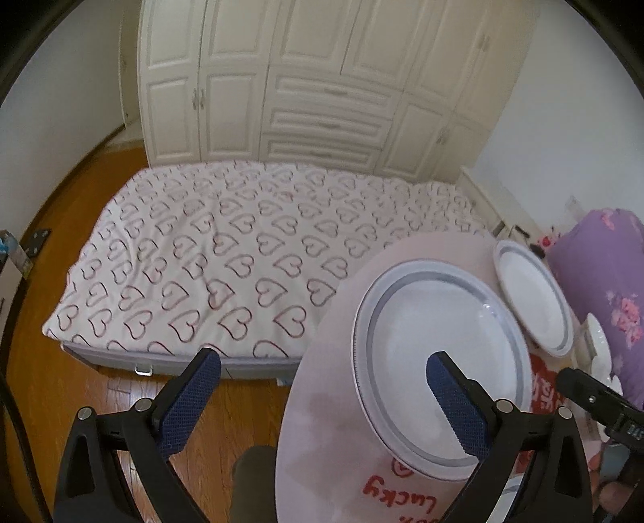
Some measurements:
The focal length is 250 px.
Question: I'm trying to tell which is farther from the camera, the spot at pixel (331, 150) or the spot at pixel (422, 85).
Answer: the spot at pixel (331, 150)

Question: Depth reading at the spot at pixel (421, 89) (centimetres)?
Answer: 94.9 centimetres

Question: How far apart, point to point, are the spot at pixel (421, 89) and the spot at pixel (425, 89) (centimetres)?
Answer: 2.1 centimetres

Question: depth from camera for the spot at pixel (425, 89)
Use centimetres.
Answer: 94.9 centimetres

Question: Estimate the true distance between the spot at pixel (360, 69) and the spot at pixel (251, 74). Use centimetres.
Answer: 52.3 centimetres

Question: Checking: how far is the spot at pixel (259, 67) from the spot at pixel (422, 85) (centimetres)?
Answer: 80.5 centimetres

